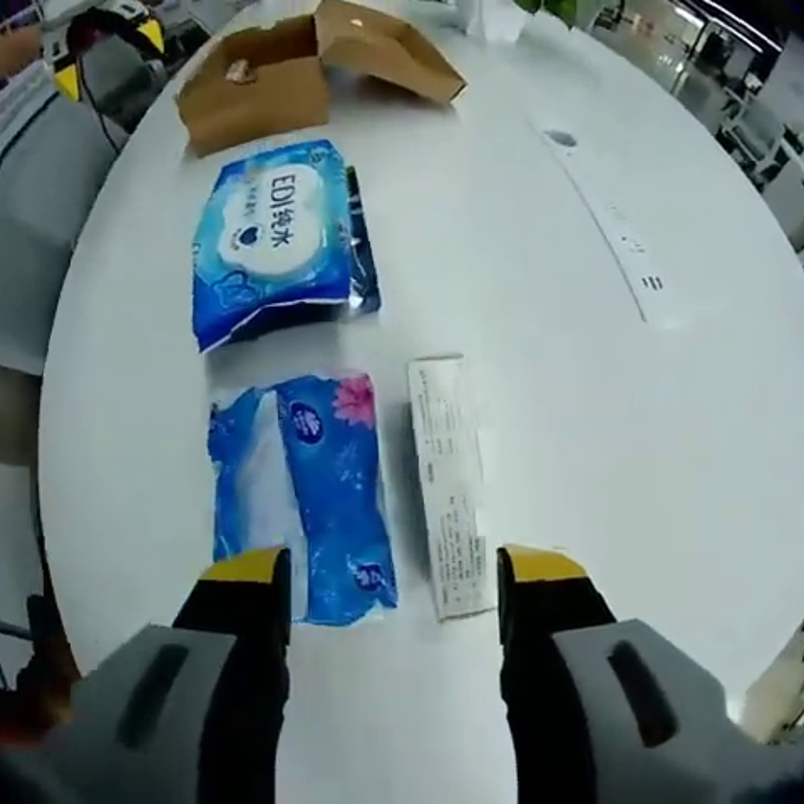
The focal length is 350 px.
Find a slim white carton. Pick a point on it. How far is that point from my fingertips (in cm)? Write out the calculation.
Where the fingertips would meet: at (423, 540), depth ≈ 12.8 cm
Slim white carton: at (448, 483), depth ≈ 14.7 cm
Ahead = object depth - fingertip depth = 14.7 - 12.8 = 1.9 cm
Right of the fingertips ≈ 1.2 cm
Down from the fingertips ≈ -1.8 cm
Total distance = √(ahead² + right² + down²) = √(1.9² + 1.2² + (-1.8)²) = 2.9 cm
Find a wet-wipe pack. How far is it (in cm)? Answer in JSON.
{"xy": [278, 240], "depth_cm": 20.4}
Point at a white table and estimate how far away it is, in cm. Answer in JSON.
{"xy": [560, 386], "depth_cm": 22.3}
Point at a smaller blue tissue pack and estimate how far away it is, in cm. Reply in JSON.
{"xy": [305, 494], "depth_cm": 15.2}
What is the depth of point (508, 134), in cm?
29.8
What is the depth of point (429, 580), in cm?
19.3
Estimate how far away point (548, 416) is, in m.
0.218
